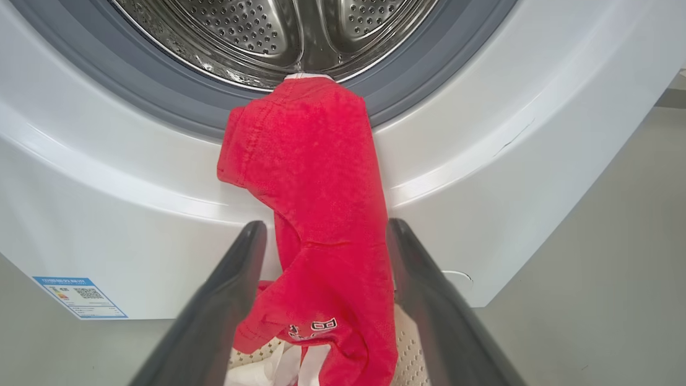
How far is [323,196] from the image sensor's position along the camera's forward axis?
0.663ft

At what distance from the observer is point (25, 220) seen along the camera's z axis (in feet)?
0.83

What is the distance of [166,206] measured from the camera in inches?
10.27

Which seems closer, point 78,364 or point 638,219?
point 78,364

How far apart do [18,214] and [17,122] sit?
4.15 inches

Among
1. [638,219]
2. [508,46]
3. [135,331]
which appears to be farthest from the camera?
[638,219]

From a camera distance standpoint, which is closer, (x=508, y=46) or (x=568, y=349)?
(x=508, y=46)

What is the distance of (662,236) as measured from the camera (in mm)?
597

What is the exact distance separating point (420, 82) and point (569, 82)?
3.93 inches

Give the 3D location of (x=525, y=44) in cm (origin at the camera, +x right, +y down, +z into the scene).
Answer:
(12.1, -9.8, 19.6)

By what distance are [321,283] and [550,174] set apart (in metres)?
0.21

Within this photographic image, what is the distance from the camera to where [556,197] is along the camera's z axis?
28.4 cm

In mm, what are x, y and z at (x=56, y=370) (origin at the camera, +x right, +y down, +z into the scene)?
(-386, 241, 375)

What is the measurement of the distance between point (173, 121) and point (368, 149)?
14.7 centimetres

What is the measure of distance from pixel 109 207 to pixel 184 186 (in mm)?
68

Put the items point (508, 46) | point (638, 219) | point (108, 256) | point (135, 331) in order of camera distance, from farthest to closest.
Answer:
point (638, 219)
point (135, 331)
point (108, 256)
point (508, 46)

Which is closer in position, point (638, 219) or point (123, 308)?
point (123, 308)

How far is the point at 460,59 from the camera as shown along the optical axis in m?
0.20

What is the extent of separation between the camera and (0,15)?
149mm

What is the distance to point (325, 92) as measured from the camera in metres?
0.20

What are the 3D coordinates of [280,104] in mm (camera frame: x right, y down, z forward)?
(-42, -59, 197)

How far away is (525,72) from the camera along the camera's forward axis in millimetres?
209

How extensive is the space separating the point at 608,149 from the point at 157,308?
1.689 ft
